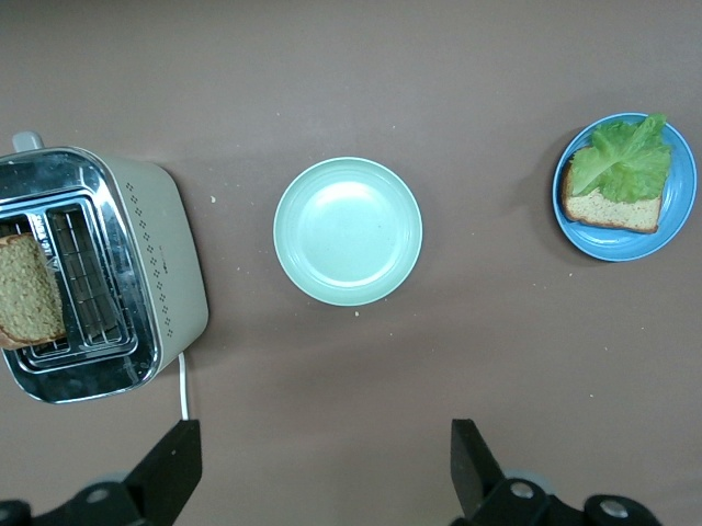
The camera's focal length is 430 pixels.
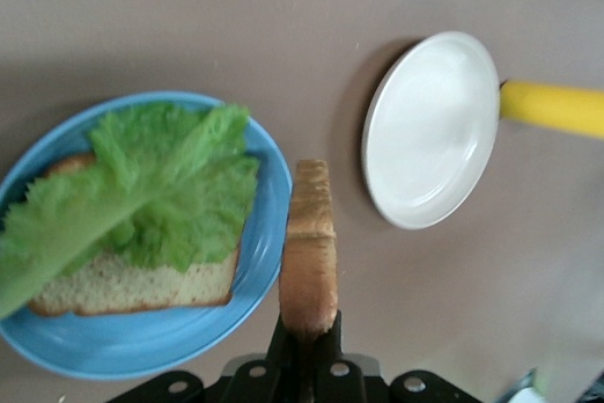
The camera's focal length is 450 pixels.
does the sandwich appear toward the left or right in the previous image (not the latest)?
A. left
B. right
B
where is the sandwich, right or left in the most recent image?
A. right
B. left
B
